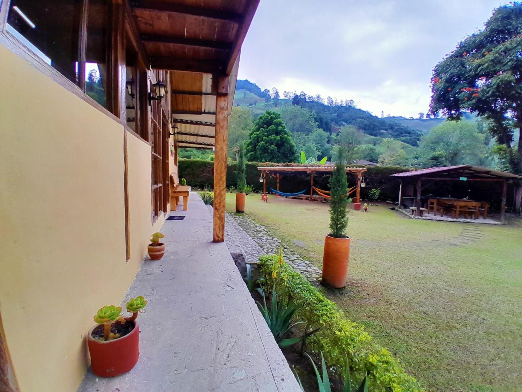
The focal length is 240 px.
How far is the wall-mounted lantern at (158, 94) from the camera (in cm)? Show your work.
Edge pixels: (160, 79), (150, 105)
Actual span: about 39.8 cm
Span in the image = sqrt((160 - 150)^2 + (105 - 79)^2) = 28 px
Depth = focal length * actual span / span in the image = 240 * 39.8 / 28 = 341.1 cm
